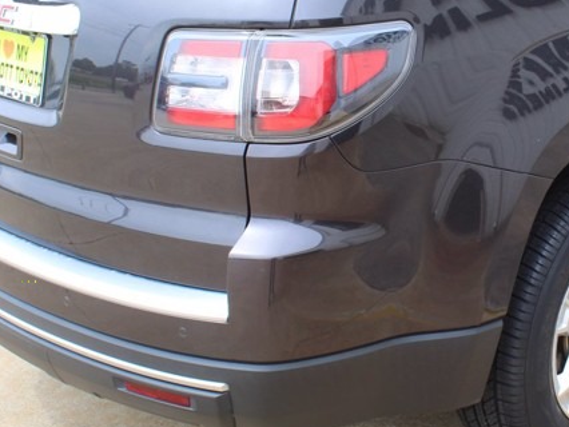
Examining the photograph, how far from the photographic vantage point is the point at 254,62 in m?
2.10

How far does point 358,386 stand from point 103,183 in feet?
2.33

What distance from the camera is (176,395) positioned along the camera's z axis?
234 centimetres

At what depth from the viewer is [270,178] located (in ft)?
6.98

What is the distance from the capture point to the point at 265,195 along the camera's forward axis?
7.03 feet

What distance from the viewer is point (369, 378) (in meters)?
2.33

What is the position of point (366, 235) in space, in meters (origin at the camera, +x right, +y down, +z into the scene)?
(0.17, 0.05, 2.18)

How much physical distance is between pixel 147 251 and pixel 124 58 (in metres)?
0.41

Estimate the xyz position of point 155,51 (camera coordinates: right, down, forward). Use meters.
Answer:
(-0.27, -0.34, 2.23)

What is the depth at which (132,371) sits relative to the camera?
2395 millimetres

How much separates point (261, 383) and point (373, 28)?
0.77 m

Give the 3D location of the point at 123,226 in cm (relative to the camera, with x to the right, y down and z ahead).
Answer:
(-34, 2, 236)

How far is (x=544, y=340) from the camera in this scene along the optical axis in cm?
251

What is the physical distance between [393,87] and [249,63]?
0.97 feet

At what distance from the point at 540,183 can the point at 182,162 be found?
814mm

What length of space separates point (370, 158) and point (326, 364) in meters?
0.45

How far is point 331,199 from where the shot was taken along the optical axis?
2137 mm

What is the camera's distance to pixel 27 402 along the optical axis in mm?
3490
